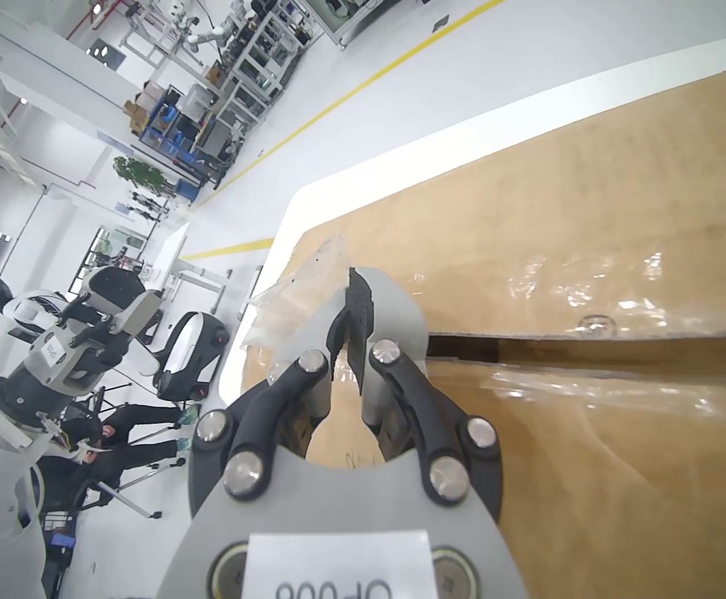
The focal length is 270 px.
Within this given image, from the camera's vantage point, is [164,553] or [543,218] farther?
[164,553]

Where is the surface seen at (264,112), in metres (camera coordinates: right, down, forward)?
(-1.388, -2.903, 4.294)

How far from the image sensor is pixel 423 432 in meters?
0.07

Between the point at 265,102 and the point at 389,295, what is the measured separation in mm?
5247

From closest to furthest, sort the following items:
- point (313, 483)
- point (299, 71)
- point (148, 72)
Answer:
point (313, 483) < point (299, 71) < point (148, 72)

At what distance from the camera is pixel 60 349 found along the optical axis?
23.7 cm

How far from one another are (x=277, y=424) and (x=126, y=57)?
727.4 cm

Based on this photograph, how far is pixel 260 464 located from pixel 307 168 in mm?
2545

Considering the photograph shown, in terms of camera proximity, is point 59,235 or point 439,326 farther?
point 59,235

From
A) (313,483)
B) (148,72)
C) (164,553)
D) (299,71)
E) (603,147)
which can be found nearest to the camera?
(313,483)

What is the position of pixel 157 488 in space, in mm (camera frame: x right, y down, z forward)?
(-1484, 1524, 2021)

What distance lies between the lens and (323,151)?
2.23 meters

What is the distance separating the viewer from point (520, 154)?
13.7 cm

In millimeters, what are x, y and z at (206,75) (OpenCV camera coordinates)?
(-2341, -3560, 4259)

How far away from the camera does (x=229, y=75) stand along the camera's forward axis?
3.94m

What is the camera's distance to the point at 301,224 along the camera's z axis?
2.214 feet

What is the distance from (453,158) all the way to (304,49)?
528.2 centimetres

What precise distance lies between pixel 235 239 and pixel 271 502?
317.5 centimetres

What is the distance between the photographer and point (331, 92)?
2597mm

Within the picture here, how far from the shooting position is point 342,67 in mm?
2653

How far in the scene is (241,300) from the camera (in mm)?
2246

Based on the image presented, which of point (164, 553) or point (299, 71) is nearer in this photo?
point (164, 553)

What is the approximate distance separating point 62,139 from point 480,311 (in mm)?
7691
